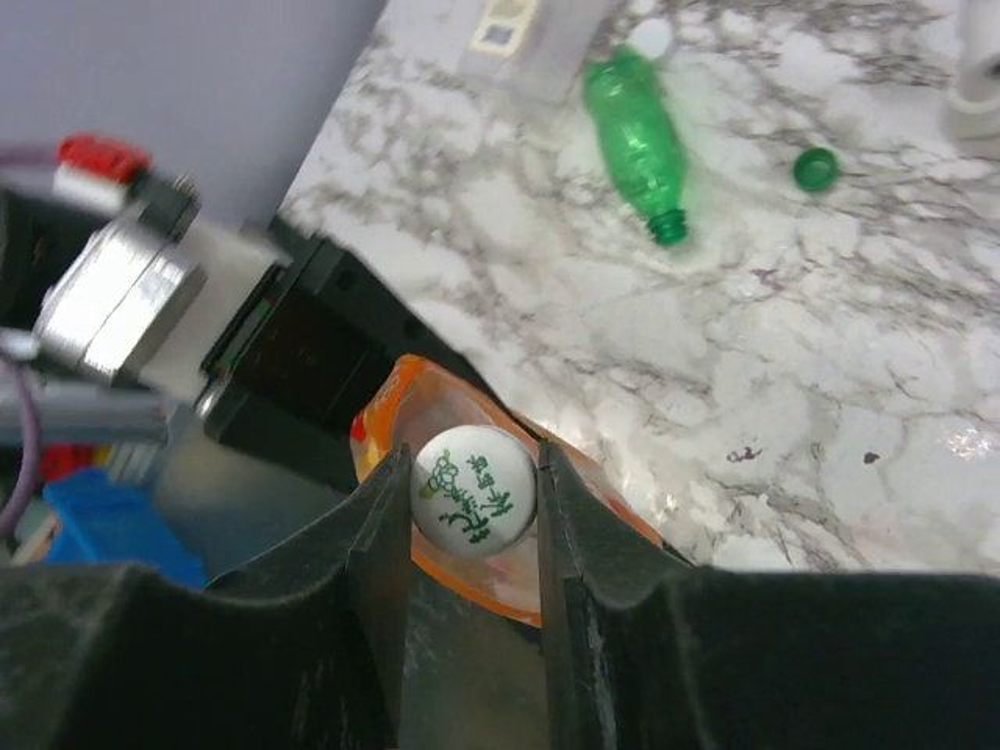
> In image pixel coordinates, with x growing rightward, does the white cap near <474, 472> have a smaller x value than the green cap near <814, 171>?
yes
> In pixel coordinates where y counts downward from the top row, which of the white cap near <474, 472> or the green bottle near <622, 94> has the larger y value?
the white cap
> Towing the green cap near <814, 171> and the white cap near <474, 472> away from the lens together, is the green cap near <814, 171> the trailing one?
no
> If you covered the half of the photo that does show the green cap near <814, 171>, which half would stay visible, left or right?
left
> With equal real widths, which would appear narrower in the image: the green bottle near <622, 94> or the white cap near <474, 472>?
the green bottle
